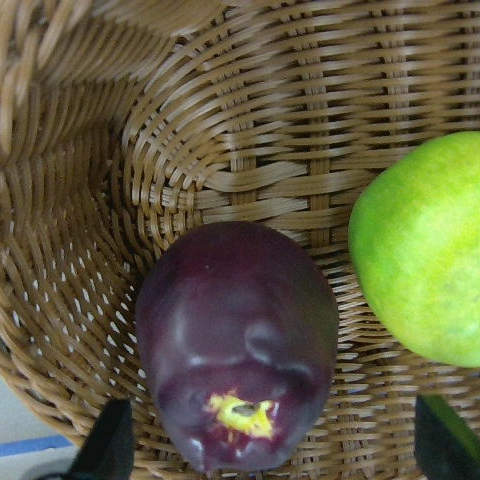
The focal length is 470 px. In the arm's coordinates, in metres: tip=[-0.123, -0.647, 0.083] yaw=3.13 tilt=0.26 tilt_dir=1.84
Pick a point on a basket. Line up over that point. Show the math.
Basket: at (119, 125)
Where the gripper would land: (270, 407)
Offset right in the image ≈ -0.052 m
Offset up in the image ≈ 0.089 m
Image right, in the arm's axes = (cos(yaw), sin(yaw)) = (cos(3.13), sin(3.13)) = (-1.000, 0.012)
Image up, in the arm's axes = (-sin(yaw), cos(yaw)) = (-0.012, -1.000)
Move = offset right * image right + offset up * image up = -0.052 * (-1.000, 0.012) + 0.089 * (-0.012, -1.000) = (0.051, -0.090) m
Target = tip + move = (-0.123, -0.647) + (0.051, -0.090) = (-0.072, -0.737) m
Length of the move = sqrt(0.051^2 + (-0.090)^2) = 0.103 m
Lined up already (within 0.02 m)? 0.103 >= 0.02, so no
